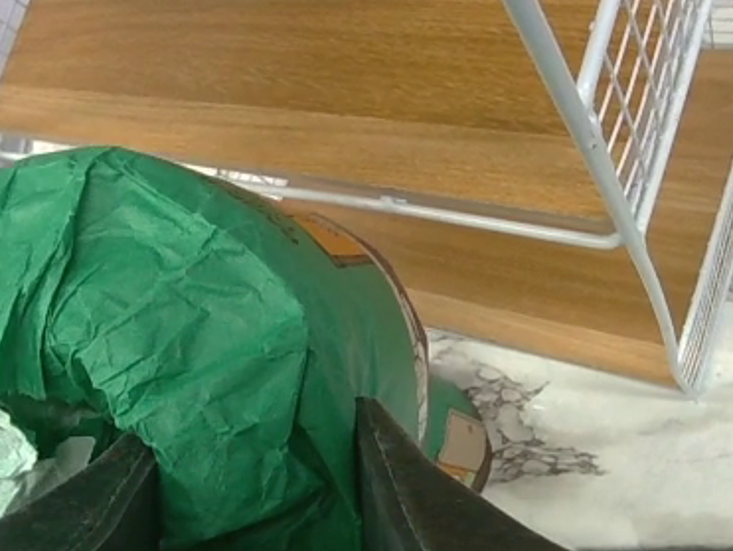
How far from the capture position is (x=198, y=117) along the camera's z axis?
286 mm

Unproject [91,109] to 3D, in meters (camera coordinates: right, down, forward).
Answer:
(-0.114, -0.069, 0.318)

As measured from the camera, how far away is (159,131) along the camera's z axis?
29.4 centimetres

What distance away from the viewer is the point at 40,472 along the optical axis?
119 mm

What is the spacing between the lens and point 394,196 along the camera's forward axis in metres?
0.242

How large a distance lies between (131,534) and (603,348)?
0.380 metres

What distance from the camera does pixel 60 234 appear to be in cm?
12.0

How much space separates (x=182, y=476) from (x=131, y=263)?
35 millimetres

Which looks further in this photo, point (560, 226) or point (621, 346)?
point (621, 346)

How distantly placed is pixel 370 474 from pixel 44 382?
53 mm

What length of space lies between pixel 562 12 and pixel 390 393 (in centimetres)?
13.0

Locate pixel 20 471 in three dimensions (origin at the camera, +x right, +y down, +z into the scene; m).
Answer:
(-0.055, 0.031, 0.118)

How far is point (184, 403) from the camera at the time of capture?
0.364 feet

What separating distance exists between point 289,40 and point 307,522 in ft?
0.657

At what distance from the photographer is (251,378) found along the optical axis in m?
0.114

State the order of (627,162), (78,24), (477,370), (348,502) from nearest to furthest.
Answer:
(348,502), (627,162), (78,24), (477,370)

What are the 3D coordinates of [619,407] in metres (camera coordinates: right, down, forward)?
(0.139, 0.074, 0.437)

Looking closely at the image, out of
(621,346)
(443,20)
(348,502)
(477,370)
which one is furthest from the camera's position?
(477,370)

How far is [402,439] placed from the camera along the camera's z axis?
0.383 ft

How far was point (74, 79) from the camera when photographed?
1.076ft

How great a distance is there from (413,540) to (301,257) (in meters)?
0.066

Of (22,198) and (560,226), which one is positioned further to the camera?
(560,226)

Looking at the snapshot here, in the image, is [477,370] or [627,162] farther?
[477,370]
